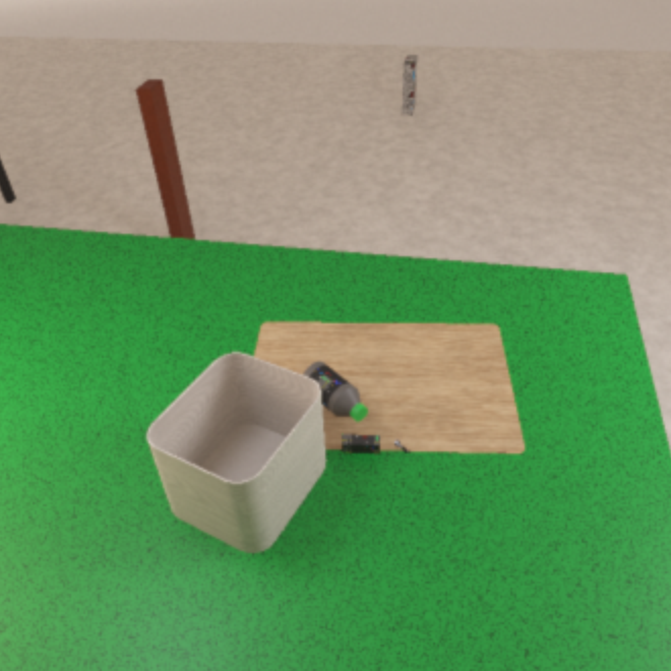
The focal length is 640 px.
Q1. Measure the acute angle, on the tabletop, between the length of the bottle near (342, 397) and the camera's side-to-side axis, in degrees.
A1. 50

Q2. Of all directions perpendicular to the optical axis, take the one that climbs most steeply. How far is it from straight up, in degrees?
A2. 40

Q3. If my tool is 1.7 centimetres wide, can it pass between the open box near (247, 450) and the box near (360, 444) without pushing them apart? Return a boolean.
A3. true

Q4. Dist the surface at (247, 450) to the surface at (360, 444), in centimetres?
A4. 19.4

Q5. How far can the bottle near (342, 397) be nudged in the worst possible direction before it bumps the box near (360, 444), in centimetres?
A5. 2.9

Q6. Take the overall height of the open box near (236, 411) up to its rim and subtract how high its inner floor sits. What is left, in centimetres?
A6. 16.6

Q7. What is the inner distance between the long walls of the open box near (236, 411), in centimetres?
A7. 18.3

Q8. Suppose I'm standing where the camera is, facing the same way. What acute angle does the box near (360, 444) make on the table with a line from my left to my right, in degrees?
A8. 5

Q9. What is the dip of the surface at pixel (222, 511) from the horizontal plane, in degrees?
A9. 90

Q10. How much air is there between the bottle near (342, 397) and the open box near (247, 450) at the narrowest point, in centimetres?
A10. 6.6

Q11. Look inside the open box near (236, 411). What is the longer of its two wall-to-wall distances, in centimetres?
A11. 21.2

